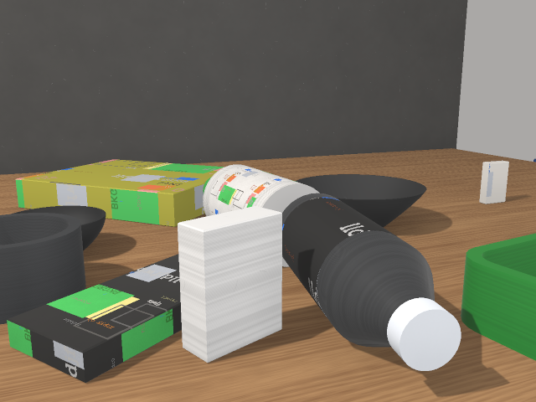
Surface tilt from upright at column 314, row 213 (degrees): 61°
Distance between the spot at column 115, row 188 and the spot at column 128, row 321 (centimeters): 29.4 cm
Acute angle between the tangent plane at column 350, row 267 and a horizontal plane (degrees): 53°
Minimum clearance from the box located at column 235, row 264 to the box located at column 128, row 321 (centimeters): 1.5 cm
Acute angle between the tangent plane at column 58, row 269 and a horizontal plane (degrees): 90°
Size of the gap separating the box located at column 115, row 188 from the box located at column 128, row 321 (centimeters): 13.3 cm
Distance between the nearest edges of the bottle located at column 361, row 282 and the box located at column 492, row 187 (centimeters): 29.6 cm
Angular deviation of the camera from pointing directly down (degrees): 77°
